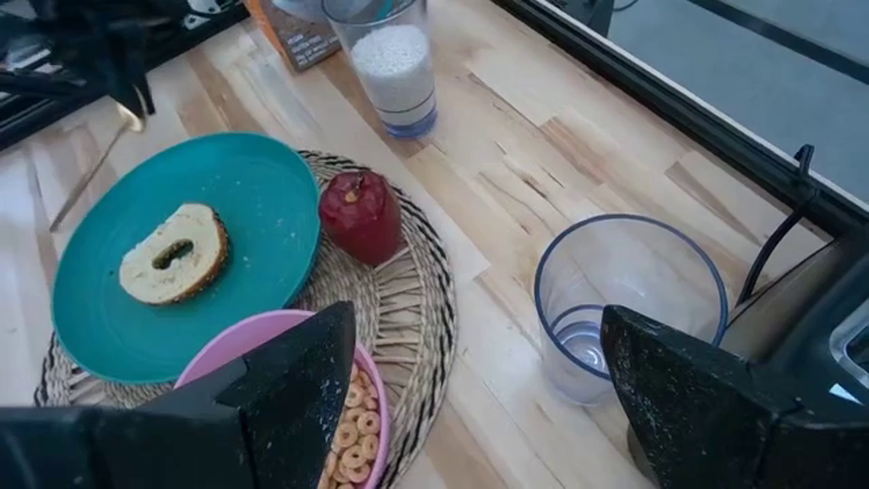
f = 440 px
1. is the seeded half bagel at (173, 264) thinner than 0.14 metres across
yep
